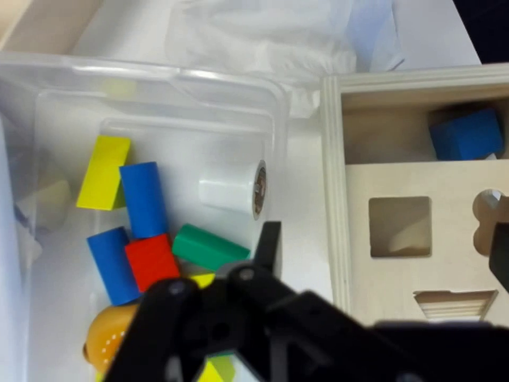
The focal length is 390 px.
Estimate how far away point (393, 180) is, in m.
0.224
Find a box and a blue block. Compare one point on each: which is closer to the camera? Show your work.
Box: at (433, 267), depth ≈ 22.7 cm
Blue block: at (108, 243), depth ≈ 32.1 cm
Compare the depths: 22.7 < 32.1
Answer: box
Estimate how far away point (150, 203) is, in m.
0.323
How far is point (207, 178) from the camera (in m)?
0.302
